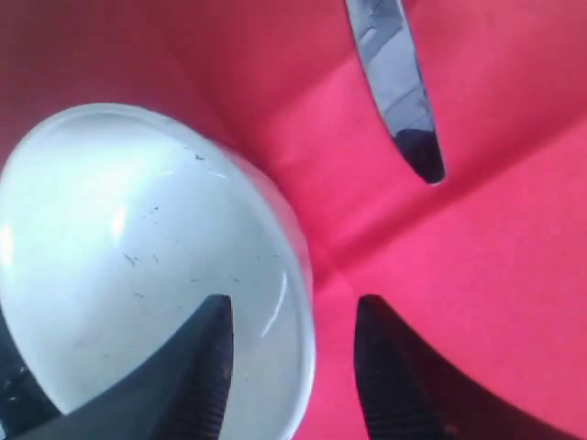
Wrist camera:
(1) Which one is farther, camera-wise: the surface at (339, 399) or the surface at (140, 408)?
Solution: the surface at (339, 399)
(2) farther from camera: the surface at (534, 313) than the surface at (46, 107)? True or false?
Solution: false
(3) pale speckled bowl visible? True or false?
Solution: true
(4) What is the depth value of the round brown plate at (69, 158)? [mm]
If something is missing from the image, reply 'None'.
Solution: None
